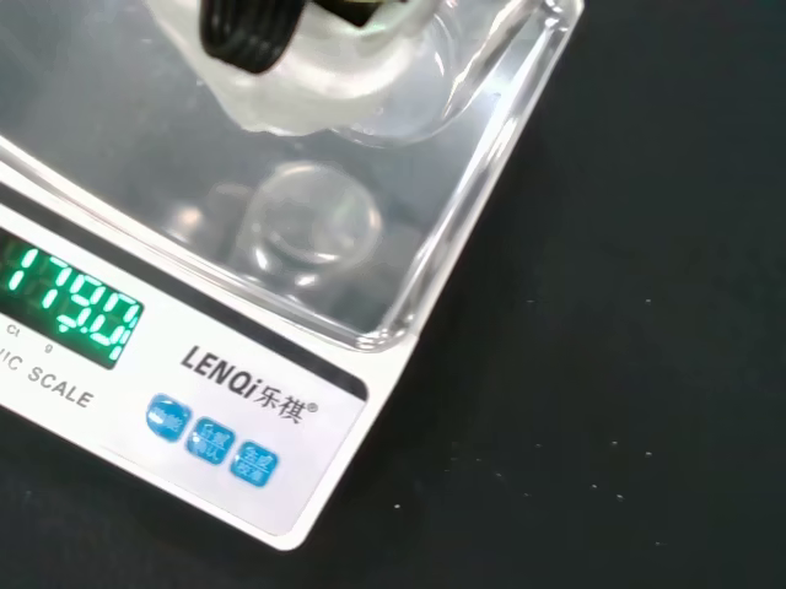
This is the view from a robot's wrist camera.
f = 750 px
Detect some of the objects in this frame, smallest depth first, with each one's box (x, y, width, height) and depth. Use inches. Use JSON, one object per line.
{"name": "white digital scale", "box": [0, 0, 582, 550], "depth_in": 9.5}
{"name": "clear plastic tray", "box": [0, 0, 582, 350], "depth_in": 9.6}

